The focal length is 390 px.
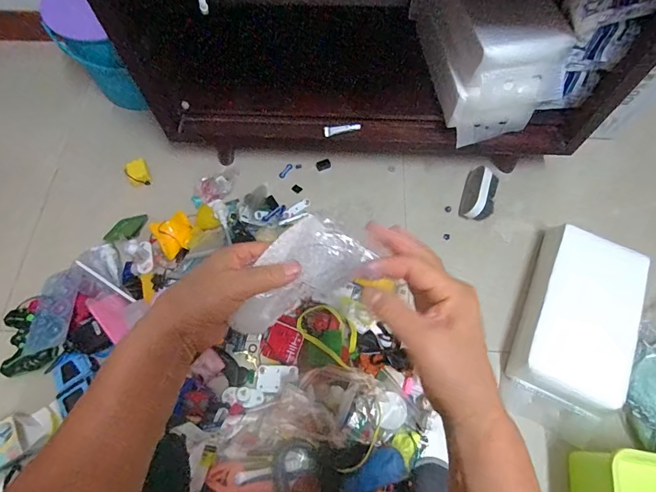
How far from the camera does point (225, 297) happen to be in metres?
0.305

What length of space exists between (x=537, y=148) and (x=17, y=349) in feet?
3.595

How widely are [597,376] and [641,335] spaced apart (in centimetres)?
12.0

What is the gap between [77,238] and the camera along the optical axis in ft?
3.494

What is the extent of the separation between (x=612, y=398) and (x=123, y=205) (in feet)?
3.900

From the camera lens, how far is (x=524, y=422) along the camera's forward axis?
0.703 m

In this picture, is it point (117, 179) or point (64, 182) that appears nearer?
point (64, 182)

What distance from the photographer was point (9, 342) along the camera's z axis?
72.7 centimetres

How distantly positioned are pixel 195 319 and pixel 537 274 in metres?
0.710

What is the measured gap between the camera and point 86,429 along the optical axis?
0.258m

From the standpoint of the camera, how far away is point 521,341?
0.717 metres

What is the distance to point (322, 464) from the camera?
63.3cm

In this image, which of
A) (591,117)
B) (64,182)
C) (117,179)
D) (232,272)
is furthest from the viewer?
(117,179)

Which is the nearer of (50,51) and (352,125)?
(352,125)

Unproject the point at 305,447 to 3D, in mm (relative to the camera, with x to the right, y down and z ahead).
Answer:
(-36, 329, 633)

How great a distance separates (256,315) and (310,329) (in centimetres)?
39.8

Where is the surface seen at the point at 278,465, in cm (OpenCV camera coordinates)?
(-7.9, 35.3, 62.3)

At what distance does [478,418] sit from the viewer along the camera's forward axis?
25.0 cm

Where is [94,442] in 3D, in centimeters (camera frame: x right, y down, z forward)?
(-15.5, 13.0, 25.8)

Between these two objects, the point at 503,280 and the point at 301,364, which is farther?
the point at 503,280

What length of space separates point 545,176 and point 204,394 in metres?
0.881

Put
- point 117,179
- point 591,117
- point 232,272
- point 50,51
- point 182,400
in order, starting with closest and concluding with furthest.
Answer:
point 232,272, point 182,400, point 591,117, point 117,179, point 50,51

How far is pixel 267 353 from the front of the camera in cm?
72.1
